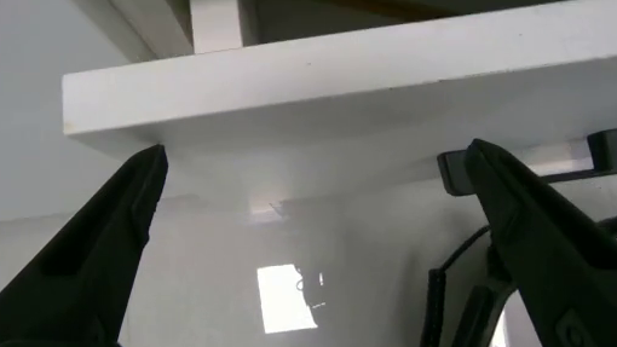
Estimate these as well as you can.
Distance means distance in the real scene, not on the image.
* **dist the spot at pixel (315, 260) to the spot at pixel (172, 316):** 23 centimetres
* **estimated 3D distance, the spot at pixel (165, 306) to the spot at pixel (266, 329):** 16 centimetres
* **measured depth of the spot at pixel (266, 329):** 58 centimetres
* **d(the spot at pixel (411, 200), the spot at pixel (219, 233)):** 29 centimetres
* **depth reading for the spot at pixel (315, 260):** 58 centimetres
